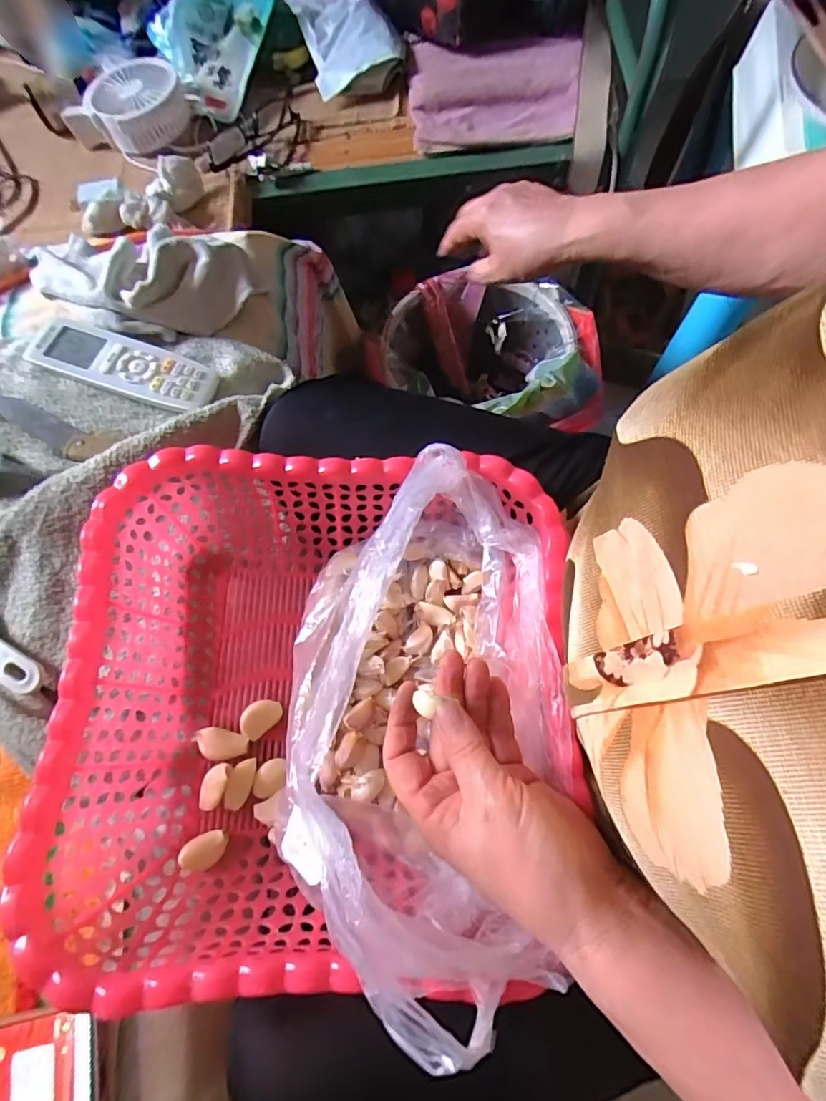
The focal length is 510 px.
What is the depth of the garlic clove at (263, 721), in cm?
36.2
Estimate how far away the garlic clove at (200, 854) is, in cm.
33.8
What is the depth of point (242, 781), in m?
0.342
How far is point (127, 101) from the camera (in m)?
0.665
